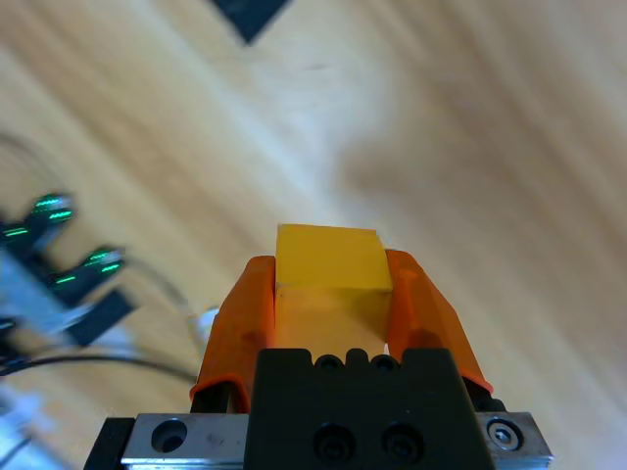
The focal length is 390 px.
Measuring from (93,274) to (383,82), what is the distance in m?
0.244

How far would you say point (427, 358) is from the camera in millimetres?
80

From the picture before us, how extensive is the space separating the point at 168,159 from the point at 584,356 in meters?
0.308

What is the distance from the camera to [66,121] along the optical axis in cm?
24.1

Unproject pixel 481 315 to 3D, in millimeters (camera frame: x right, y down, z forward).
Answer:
(114, 49, 259)

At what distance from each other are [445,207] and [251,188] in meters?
0.120

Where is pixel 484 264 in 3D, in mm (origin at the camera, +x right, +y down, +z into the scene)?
(109, 14, 244)

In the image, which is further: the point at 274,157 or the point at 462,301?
the point at 462,301

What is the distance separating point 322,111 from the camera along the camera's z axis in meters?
0.220

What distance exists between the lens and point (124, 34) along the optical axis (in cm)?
21.6

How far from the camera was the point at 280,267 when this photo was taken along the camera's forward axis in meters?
0.127

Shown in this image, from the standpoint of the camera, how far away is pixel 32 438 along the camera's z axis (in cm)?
37.2

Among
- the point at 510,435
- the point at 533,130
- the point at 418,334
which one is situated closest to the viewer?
the point at 510,435

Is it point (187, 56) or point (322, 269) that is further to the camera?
point (187, 56)

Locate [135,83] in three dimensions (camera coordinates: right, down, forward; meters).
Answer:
(-0.105, -0.095, 0.226)

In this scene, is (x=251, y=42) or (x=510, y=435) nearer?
(x=510, y=435)

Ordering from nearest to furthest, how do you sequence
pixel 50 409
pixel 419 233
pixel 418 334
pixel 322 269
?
1. pixel 418 334
2. pixel 322 269
3. pixel 419 233
4. pixel 50 409

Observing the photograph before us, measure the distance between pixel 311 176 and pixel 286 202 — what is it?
0.91 inches

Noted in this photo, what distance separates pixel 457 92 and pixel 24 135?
270 millimetres

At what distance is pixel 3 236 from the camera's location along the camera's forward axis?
0.916 feet

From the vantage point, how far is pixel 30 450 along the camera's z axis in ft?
1.247

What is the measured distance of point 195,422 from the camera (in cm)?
7.7

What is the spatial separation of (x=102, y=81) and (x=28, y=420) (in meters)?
0.331
